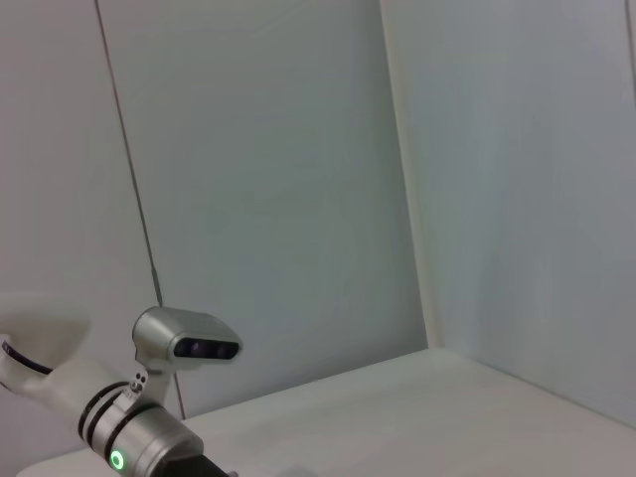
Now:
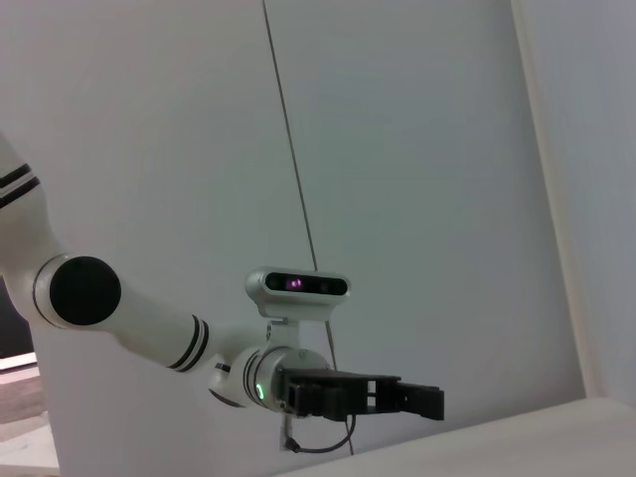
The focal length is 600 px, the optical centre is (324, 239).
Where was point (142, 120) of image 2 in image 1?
out of view
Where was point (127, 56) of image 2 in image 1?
out of view
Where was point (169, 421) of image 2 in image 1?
out of view
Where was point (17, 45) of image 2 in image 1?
out of view
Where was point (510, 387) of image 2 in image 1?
[356, 343]
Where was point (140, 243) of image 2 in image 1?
out of view
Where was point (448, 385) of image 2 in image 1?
[293, 345]
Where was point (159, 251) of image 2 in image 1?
out of view
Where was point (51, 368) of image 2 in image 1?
out of view
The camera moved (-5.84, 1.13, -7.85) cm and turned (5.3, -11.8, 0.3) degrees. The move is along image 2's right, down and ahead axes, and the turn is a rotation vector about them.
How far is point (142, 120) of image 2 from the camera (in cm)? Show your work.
Match in image 1: out of view, so can't triangulate
Depth by eye ≈ 80.0 cm
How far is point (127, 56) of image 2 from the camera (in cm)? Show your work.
Match in image 1: out of view, so can't triangulate
Depth by eye ≈ 79.2 cm
